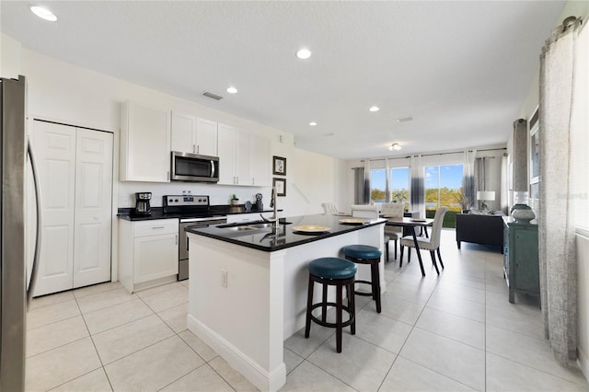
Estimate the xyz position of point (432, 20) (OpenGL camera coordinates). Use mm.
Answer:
(1125, 1433, -1959)

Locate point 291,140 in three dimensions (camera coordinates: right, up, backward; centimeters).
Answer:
(-8, 131, -564)

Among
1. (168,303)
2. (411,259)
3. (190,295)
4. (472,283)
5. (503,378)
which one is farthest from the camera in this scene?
(411,259)

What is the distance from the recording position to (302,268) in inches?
81.4

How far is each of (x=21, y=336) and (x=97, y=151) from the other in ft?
8.40

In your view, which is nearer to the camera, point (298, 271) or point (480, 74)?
point (298, 271)

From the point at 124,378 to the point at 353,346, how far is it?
154cm

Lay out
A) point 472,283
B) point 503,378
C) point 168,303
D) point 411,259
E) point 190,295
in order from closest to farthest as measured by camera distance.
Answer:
point 503,378 → point 190,295 → point 168,303 → point 472,283 → point 411,259

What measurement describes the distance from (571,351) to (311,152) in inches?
275

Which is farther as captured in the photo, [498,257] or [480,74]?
[498,257]

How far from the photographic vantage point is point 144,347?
1.79 metres

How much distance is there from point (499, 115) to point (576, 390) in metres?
4.34

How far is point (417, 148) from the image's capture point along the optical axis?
7.08 meters

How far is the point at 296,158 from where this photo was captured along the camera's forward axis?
7441 millimetres

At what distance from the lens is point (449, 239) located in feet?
20.7

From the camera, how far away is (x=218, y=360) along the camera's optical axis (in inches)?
65.5

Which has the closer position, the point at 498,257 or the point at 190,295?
the point at 190,295

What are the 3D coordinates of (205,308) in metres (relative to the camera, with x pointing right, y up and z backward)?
(-0.70, -0.88, -1.88)

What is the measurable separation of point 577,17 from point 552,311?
199cm

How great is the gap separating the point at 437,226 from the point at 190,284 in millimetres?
3348

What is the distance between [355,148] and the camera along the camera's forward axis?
7266 millimetres

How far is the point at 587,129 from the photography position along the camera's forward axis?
1576 mm

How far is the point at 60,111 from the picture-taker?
107 inches
